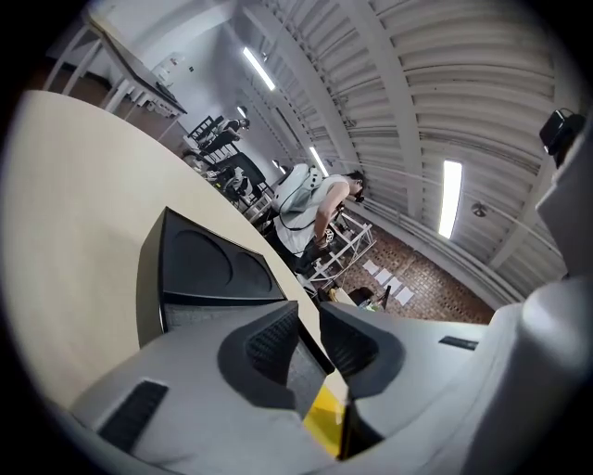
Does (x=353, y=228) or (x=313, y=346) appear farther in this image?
(x=353, y=228)

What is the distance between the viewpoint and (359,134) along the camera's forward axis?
2258mm

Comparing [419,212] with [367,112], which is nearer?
[367,112]

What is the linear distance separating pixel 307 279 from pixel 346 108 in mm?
3267

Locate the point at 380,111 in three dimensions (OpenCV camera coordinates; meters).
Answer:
(1.092, -1.791, 1.543)

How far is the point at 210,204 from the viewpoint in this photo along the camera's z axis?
0.394 metres

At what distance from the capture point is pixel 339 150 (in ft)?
8.907

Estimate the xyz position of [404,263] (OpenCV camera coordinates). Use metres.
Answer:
(1.872, 0.626, 2.326)

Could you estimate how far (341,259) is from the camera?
8.976ft

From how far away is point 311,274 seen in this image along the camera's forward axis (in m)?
2.612

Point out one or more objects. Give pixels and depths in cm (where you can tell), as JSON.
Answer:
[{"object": "dark box", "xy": [200, 270], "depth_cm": 11.4}, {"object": "person", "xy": [316, 198]}]

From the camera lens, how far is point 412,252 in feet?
7.690

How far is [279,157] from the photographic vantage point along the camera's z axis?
429.4 centimetres

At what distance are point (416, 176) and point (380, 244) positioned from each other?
1.677m

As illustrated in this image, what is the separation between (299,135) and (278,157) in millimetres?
999

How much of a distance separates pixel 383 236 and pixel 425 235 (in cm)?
93.9

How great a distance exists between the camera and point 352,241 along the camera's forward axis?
2.527m

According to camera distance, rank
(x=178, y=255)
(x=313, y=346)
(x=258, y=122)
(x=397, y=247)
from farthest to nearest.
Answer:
(x=258, y=122)
(x=397, y=247)
(x=313, y=346)
(x=178, y=255)
